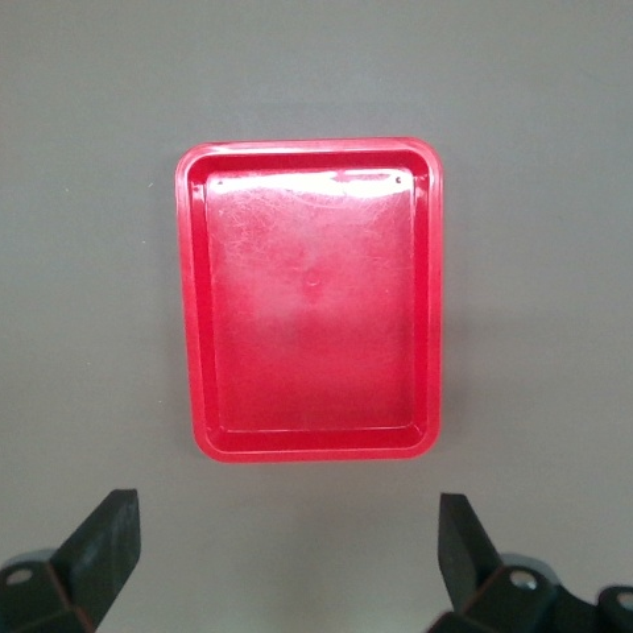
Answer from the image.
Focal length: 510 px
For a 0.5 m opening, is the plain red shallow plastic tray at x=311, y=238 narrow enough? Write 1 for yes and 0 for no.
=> 1
